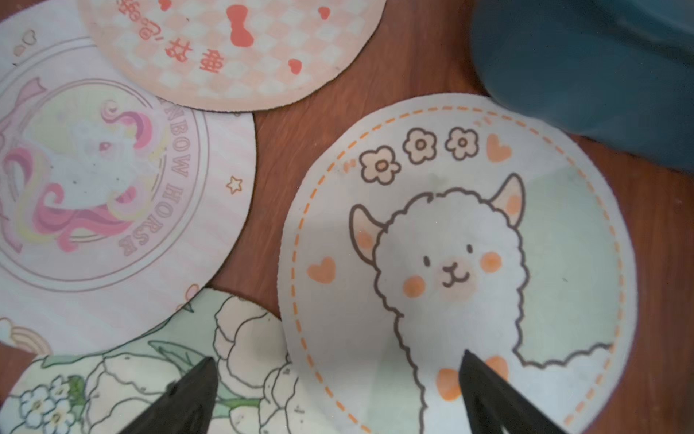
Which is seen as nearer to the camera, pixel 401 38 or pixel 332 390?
pixel 332 390

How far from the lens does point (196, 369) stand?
7.8 cm

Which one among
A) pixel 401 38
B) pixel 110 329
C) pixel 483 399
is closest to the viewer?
pixel 483 399

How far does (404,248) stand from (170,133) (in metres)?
0.135

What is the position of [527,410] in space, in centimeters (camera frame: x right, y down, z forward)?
(4.8, 4.8, 6.5)

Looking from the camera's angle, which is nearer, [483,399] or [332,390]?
[483,399]

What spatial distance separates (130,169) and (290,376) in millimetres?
128

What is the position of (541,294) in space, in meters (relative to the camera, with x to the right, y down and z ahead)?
(0.097, 0.036, 0.124)

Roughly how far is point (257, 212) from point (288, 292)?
0.135 feet

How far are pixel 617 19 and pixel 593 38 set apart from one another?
0.034ft

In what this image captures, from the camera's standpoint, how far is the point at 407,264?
0.407 ft

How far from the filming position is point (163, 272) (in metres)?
0.118

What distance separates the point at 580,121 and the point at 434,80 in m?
0.069

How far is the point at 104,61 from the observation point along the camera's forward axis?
0.429ft

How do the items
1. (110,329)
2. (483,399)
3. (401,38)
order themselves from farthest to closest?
(401,38), (110,329), (483,399)

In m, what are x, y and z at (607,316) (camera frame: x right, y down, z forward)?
(0.130, 0.046, 0.124)

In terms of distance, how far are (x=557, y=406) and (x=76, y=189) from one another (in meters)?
0.260

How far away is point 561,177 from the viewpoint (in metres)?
0.132

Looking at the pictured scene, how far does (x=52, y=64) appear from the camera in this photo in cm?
13.0

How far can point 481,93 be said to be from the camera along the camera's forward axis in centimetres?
13.7

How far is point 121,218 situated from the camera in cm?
12.1

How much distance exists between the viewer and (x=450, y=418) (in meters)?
0.116

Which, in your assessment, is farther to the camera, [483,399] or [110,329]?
[110,329]
